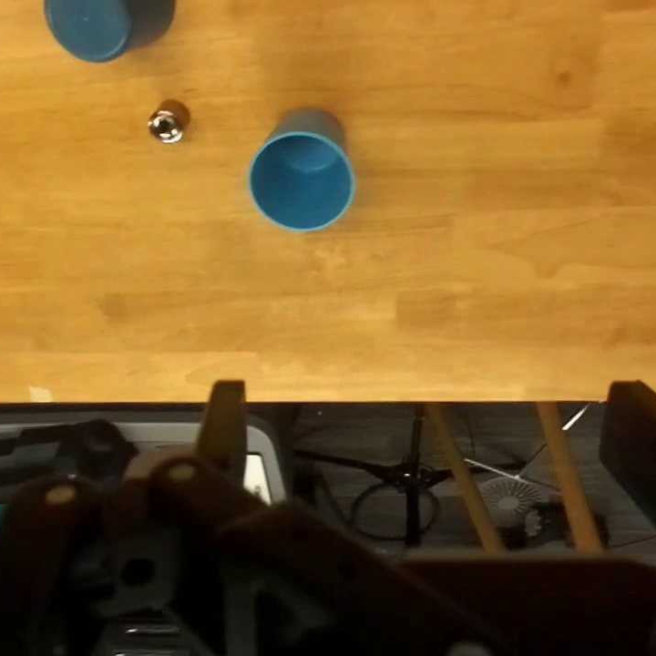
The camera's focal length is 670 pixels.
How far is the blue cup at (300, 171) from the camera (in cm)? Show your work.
Physical size ≈ 8.1 cm
Edge pixels: (249, 185), (348, 159)
Apparent size = √((348 − 249)² + (185 − 159)²) = 102 px
Distance = focal length × physical size ÷ apparent size = 670 × 8.1 ÷ 102 = 53.2 cm
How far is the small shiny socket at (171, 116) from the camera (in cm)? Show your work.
Physical size ≈ 3.4 cm
Edge pixels: (159, 141), (179, 102)
Apparent size = √((179 − 159)² + (141 − 102)²) = 44 px
Distance = focal length × physical size ÷ apparent size = 670 × 3.4 ÷ 44 = 51.8 cm
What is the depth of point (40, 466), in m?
1.190
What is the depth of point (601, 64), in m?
0.499
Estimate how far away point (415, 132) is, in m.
0.540
